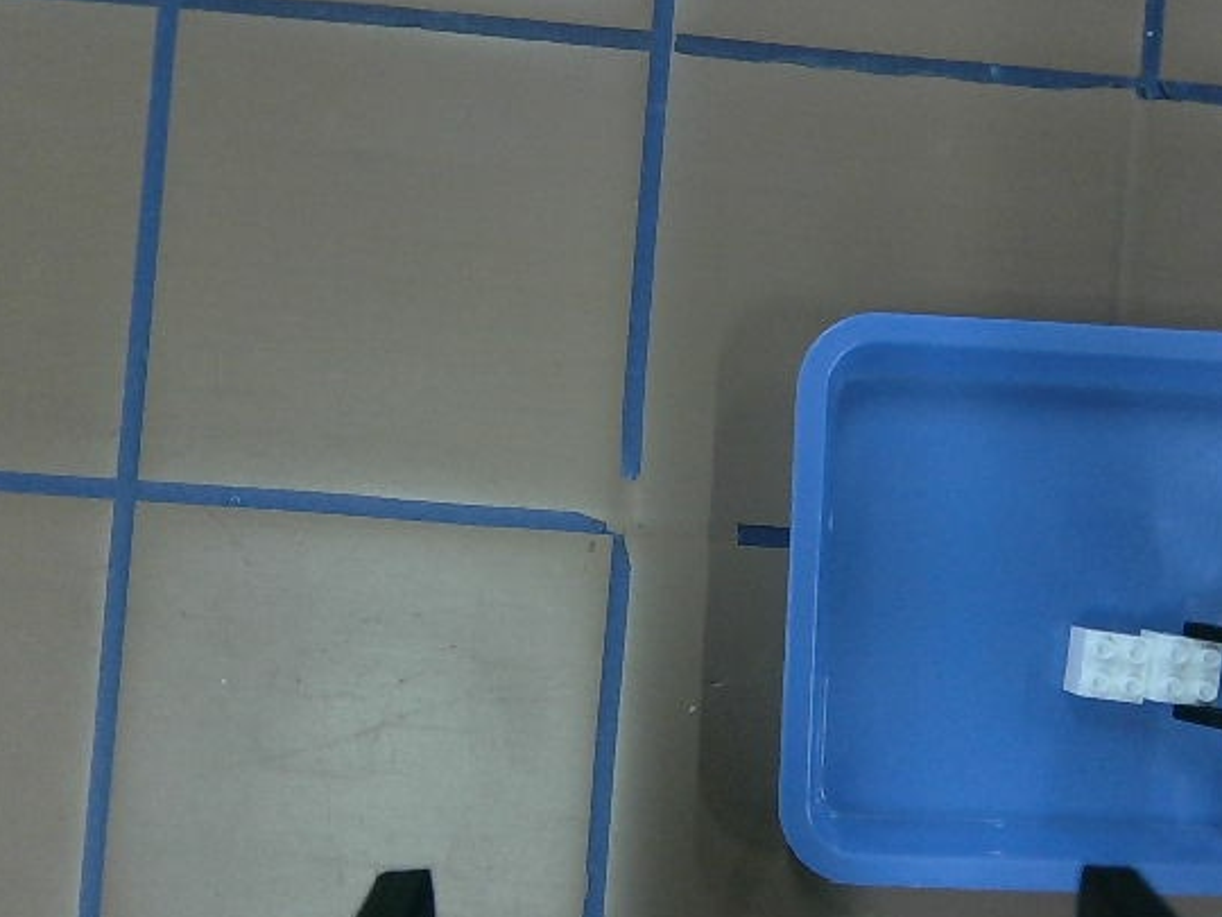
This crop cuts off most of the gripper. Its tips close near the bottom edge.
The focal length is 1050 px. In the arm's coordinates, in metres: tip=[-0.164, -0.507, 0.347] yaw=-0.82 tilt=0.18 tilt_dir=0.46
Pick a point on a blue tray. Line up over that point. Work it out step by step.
Blue tray: pixel (1014, 481)
Going straight down, the gripper lands at: (675, 658)
Gap right in the image ≈ 0.171 m
Gap up in the image ≈ 0.085 m
Image right, in the arm's axes = (cos(yaw), sin(yaw)) = (cos(-0.82), sin(-0.82)) = (0.682, -0.731)
Image up, in the arm's axes = (-sin(yaw), cos(yaw)) = (0.731, 0.682)
Move = gap right × image right + gap up × image up = 0.171 × (0.682, -0.731) + 0.085 × (0.731, 0.682) = (0.179, -0.067) m
New position = tip + move = (-0.164, -0.507) + (0.179, -0.067) = (0.015, -0.574) m
Length of the move = √(0.179² + (-0.067)²) = 0.191 m
Lined up already (within 0.02 m)? 0.191 ≥ 0.02, so no
